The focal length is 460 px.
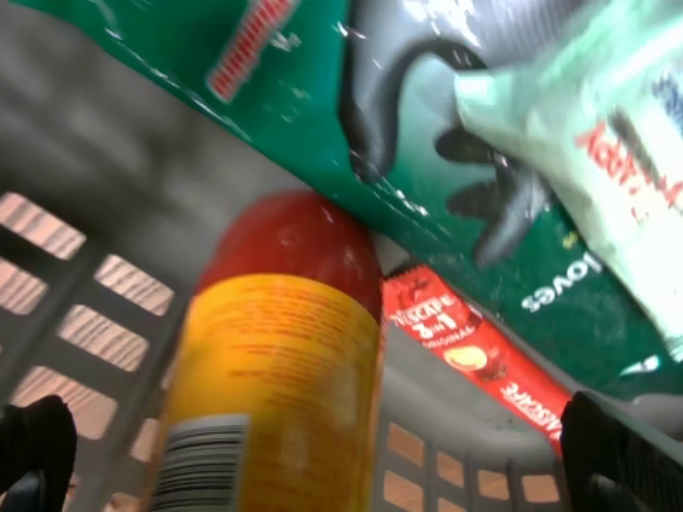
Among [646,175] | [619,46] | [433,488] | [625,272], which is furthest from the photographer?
[433,488]

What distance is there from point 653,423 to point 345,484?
19.4 centimetres

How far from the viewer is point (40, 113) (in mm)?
142

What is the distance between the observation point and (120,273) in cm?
15.6

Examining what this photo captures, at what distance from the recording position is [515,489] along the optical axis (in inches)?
9.45

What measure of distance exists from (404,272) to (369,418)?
0.072 m

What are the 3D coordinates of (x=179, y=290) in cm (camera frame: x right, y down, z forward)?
(-6.0, 1.3, 17.0)

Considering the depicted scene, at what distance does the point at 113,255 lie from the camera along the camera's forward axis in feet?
0.516

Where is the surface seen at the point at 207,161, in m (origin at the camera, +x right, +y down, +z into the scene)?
(-0.044, -0.031, 0.151)

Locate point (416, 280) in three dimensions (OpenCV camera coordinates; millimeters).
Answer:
(28, 9, 174)

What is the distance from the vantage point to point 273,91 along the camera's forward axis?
0.408ft

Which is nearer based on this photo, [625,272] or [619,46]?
[619,46]

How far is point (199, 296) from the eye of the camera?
0.417 feet

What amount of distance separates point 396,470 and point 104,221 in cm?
16.0

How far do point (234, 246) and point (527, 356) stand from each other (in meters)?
0.132

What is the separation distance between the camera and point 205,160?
5.95 inches

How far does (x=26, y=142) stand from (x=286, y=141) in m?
0.087

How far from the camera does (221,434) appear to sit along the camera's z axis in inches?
3.62

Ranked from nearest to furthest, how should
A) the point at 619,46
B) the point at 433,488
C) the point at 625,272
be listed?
the point at 619,46 < the point at 625,272 < the point at 433,488

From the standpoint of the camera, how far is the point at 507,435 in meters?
0.244

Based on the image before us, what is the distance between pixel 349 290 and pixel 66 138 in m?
0.106

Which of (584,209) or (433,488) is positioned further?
(433,488)

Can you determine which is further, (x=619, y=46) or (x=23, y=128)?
(x=23, y=128)
